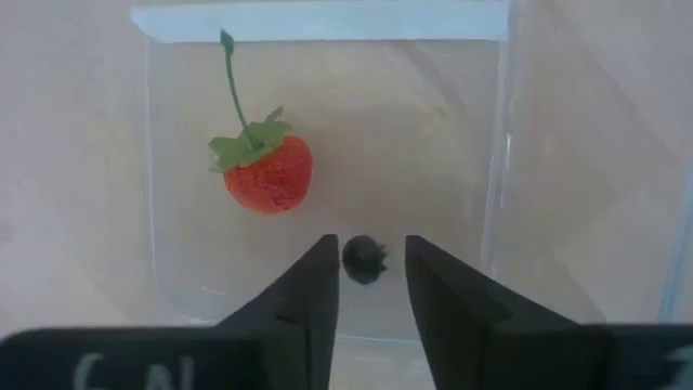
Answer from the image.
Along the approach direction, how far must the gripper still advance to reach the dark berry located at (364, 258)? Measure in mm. 11 millimetres
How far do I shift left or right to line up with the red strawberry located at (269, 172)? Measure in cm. 3.4 centimetres left
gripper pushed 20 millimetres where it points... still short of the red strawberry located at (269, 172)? nope
